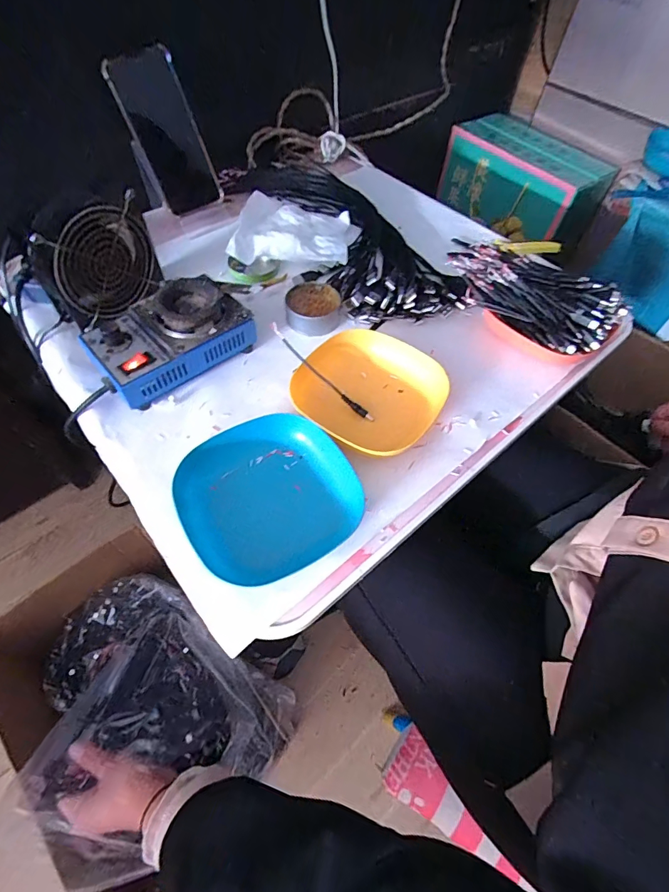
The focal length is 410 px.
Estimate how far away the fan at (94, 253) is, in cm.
44.0
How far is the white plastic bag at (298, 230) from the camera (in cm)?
55.8
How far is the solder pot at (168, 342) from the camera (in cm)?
43.3
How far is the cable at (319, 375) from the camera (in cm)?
42.0
